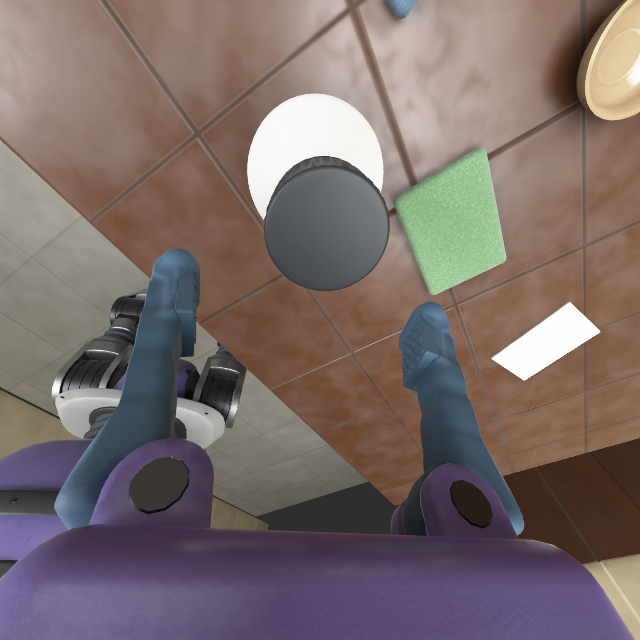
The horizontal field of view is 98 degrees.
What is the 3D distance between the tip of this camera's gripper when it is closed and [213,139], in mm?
203

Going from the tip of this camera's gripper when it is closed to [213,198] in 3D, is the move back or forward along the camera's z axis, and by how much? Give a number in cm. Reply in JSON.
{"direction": "forward", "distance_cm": 13.4}

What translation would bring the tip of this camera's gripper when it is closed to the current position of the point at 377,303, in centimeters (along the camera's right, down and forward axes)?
(7.8, -1.2, 21.3)

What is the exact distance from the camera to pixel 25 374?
1.568m

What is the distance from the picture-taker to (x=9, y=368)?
60.48 inches

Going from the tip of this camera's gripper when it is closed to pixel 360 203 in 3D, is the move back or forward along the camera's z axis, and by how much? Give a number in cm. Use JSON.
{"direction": "back", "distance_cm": 6.7}

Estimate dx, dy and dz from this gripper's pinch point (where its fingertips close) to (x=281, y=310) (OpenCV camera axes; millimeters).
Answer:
(-44, -3, 213)

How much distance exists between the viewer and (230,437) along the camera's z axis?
202.0 centimetres

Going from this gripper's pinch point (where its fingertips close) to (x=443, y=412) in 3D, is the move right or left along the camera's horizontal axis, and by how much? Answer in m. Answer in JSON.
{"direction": "right", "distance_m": 0.044}

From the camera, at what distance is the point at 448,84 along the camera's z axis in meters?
0.227

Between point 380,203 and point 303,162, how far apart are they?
26 millimetres

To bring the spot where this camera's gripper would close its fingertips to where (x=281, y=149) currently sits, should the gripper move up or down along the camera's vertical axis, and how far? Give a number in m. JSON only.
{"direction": "up", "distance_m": 0.058}

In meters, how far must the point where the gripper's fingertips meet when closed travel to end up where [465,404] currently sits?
0.078

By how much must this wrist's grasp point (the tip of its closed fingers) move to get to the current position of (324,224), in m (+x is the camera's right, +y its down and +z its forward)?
(0.006, -0.016, -0.064)

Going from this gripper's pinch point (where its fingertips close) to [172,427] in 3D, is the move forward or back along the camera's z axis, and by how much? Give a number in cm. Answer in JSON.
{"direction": "back", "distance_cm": 6.9}

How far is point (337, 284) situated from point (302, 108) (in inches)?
3.42

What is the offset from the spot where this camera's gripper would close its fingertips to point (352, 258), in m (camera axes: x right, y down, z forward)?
(0.014, -0.008, -0.058)

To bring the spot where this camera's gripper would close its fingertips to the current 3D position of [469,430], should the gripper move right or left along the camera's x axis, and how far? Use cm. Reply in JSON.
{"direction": "right", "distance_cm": 4.9}

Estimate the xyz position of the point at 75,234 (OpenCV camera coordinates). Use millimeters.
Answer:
(-1006, -352, 1133)
